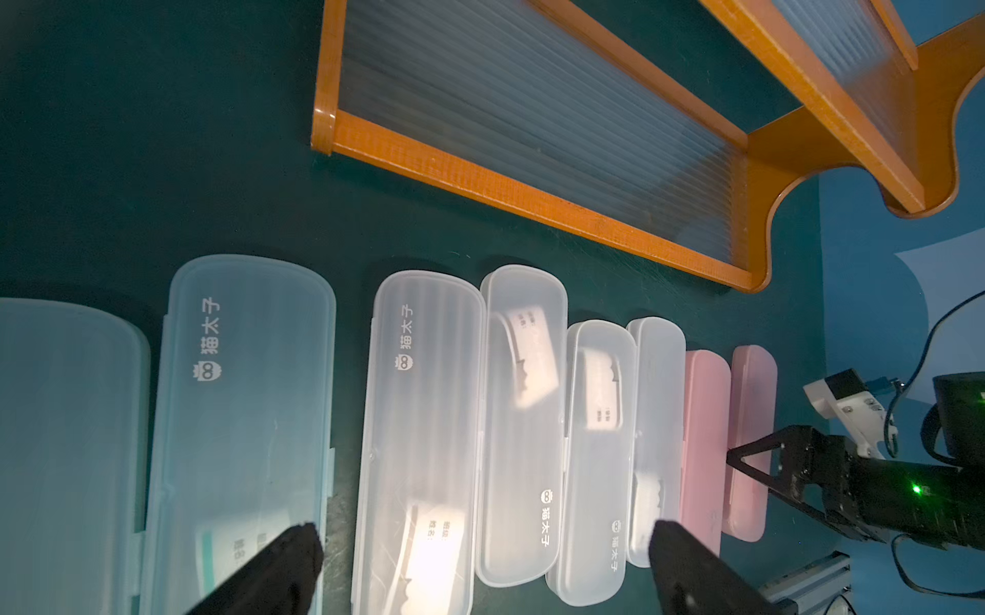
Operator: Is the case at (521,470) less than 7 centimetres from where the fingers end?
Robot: No.
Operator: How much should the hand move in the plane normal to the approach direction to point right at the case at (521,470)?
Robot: Right 2.5 centimetres; down 11.4 centimetres.
